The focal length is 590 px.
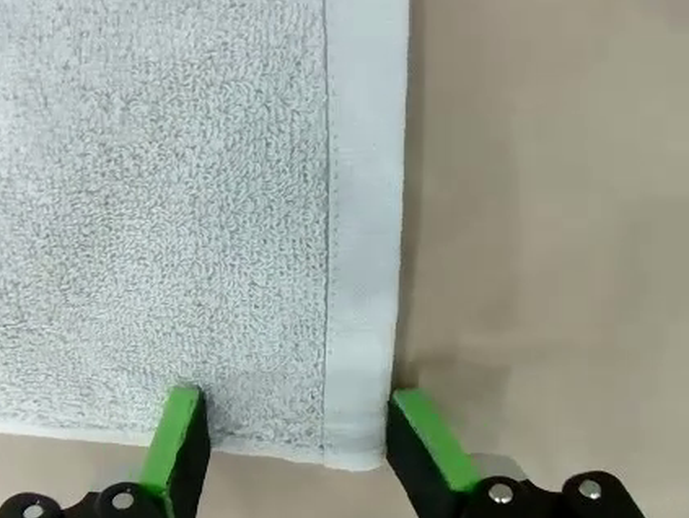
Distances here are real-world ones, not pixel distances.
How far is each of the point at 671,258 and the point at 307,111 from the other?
9.8 cm

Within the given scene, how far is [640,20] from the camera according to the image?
0.12 meters

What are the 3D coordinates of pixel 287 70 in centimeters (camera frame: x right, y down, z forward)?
(-1.2, -4.0, 12.1)

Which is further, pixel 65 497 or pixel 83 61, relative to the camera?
pixel 65 497

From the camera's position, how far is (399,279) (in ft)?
0.45

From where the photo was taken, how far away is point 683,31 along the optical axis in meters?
0.12

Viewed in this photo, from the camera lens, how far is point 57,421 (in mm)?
151

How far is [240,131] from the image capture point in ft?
0.41

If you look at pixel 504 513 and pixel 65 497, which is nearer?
pixel 504 513

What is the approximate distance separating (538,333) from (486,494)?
53 millimetres

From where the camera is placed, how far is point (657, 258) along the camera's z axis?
5.35 inches

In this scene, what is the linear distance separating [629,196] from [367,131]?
6.5 centimetres

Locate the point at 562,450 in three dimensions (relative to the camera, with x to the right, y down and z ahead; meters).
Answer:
(0.063, 0.054, 0.155)

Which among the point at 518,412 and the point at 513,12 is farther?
the point at 518,412

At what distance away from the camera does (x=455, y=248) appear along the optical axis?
13.5 cm

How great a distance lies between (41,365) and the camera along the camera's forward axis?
145 mm
